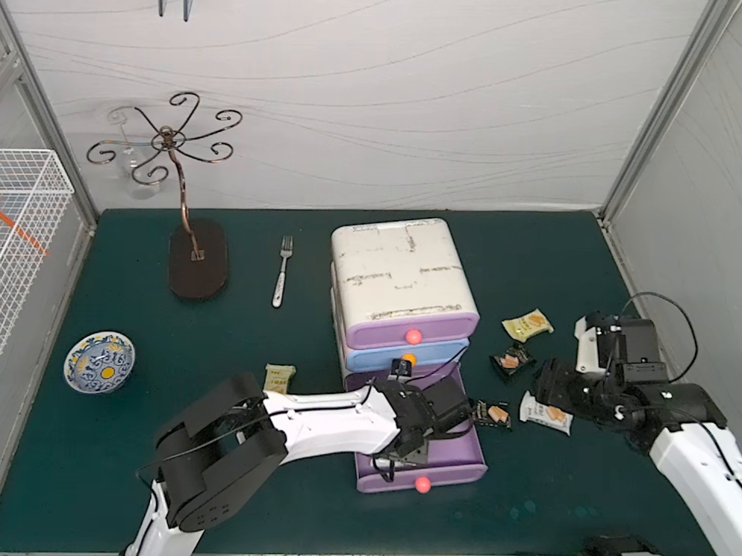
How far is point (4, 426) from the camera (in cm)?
93.3
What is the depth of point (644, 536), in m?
0.690
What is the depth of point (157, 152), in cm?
88.3
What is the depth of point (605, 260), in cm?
118.1
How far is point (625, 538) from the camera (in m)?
0.685
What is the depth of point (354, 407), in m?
0.585
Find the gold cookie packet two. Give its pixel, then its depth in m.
(522, 328), 1.029 m
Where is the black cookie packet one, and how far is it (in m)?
(504, 366), 0.980 m
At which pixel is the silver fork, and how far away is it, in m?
(286, 248), 1.171 m
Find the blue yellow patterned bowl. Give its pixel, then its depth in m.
(99, 362), 0.976 m
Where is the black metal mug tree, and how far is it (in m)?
(197, 255), 1.132 m
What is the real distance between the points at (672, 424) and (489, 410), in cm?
40.1
